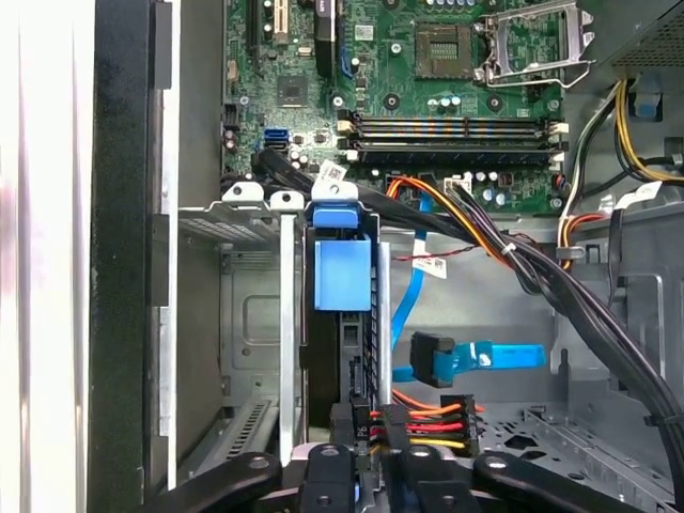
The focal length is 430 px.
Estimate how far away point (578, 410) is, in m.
0.293
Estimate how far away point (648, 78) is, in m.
0.297
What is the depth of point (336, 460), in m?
0.109
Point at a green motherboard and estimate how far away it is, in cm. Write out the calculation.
Position in the image: (407, 58)
Endpoints: (230, 107), (561, 107)
Apparent size = 561 - 230 = 331 px
Real size ≈ 23.8 cm
Distance from the camera = focal length · real size / apparent size = 430 · 23.8 / 331 = 30.9 cm
